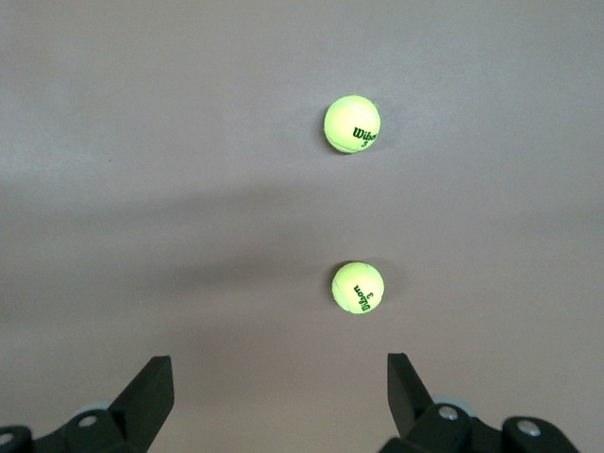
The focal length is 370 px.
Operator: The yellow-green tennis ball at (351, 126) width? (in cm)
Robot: 6.5 cm
